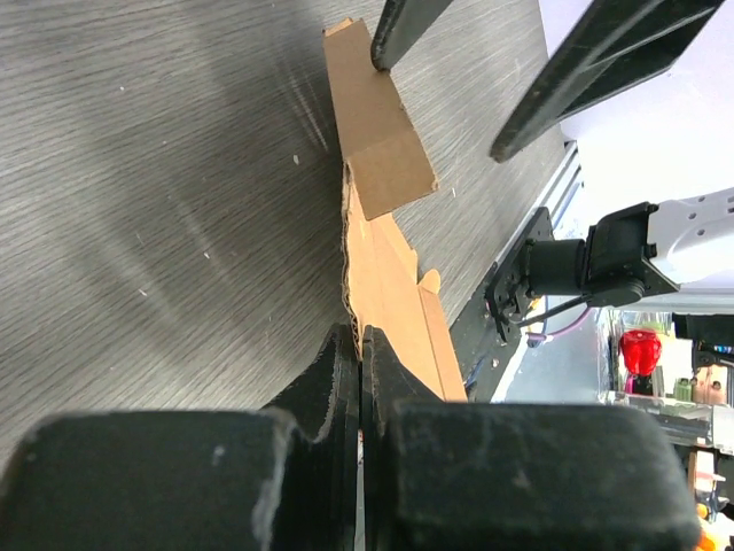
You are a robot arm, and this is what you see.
Is the surface at x=33, y=173 located more distant from the camera compared to the surface at x=192, y=284? Yes or no?

no

Tell me if the surface at x=368, y=116 is beyond 30 centimeters from the camera. Yes or no?

no

Checking: how far is the surface at x=254, y=273 from my camera right now? Reply in plain English.

In camera coordinates, the surface at x=254, y=273 has a depth of 23.5 centimeters.

The surface at x=73, y=404 is how far from the camera? Reply in plain English.

From the viewpoint of this photo, the surface at x=73, y=404 is 17.0 centimeters away.

